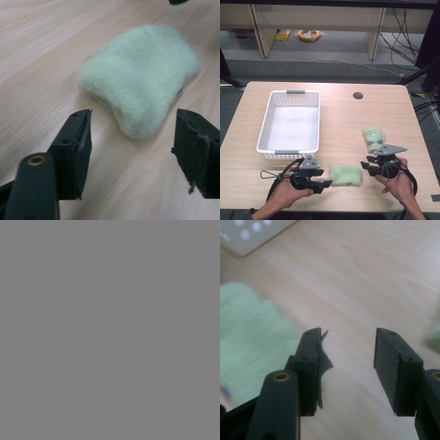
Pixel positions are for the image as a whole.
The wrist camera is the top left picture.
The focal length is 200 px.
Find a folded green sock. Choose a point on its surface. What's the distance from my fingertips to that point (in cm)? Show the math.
Where the fingertips would meet: pixel (135, 123), depth ≈ 11.4 cm
Folded green sock: pixel (139, 78), depth ≈ 14.0 cm
Forward = object depth - fingertip depth = 14.0 - 11.4 = 2.6 cm
Right of the fingertips ≈ 0.6 cm
Down from the fingertips ≈ -3.0 cm
Distance = √(forward² + right² + down²) = √(2.6² + 0.6² + (-3.0)²) = 4.0 cm
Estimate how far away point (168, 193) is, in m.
0.13
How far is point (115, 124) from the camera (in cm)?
14.7
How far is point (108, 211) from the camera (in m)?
0.12
